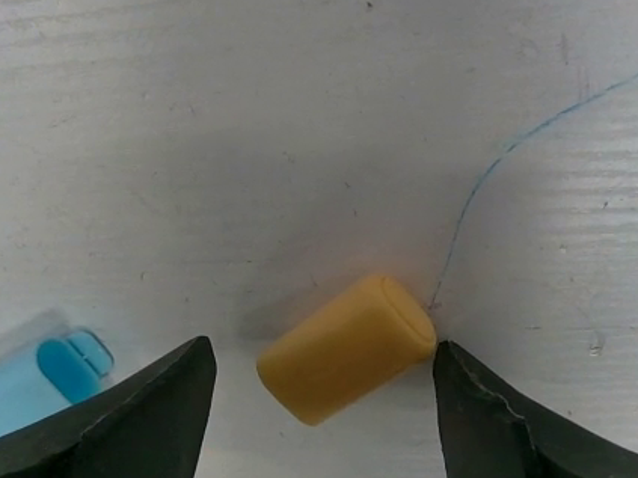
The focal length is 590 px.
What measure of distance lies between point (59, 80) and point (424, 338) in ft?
0.330

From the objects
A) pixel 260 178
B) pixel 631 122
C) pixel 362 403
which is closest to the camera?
pixel 631 122

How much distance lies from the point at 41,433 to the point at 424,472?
0.111 m

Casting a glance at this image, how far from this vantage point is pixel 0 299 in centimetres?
16.9

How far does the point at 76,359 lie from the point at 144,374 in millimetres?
56

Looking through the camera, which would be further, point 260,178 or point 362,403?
point 362,403

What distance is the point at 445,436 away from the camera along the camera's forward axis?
13.2 cm

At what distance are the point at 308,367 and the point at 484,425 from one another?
5.0cm

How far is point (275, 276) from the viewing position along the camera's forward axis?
147 mm

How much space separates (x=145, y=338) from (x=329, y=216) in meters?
0.066

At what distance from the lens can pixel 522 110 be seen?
0.392 ft

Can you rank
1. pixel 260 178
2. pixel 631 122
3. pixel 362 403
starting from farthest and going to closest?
pixel 362 403 → pixel 260 178 → pixel 631 122

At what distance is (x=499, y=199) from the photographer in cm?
12.7

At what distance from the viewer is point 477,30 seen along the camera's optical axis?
0.379 ft

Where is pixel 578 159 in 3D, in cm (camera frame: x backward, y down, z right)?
(-12.1, -1.6, 5.3)

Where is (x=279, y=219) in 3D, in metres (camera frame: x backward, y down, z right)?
(-0.141, -0.004, -0.009)

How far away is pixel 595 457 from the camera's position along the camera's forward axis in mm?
74

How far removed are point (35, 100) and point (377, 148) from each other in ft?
0.262

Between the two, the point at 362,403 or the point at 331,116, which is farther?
the point at 362,403

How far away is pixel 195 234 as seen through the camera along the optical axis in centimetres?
14.7

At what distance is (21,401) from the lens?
0.522 ft

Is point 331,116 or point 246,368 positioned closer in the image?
point 331,116

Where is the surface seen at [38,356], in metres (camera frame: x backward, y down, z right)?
(-0.155, 0.031, -0.073)
